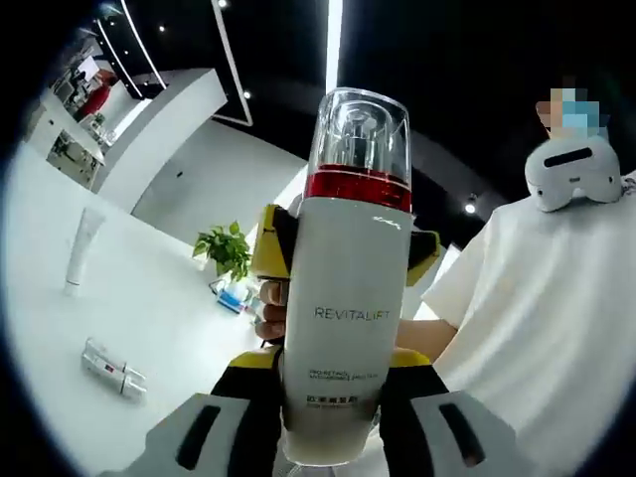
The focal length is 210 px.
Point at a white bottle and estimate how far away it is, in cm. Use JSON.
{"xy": [348, 282], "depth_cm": 6.3}
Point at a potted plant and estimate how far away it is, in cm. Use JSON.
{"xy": [224, 247], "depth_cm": 105.6}
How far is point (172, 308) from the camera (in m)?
0.50
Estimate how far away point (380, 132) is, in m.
0.07
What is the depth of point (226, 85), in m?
2.15
